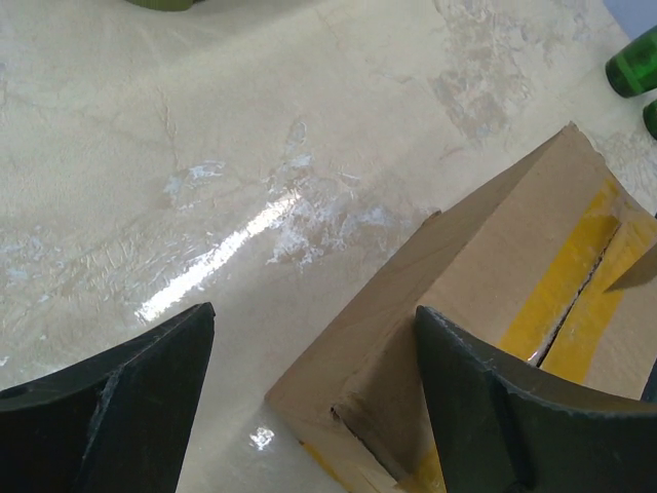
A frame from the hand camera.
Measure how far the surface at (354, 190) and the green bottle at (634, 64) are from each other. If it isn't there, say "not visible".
44.4 cm

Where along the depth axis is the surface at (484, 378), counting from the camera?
8.4 cm

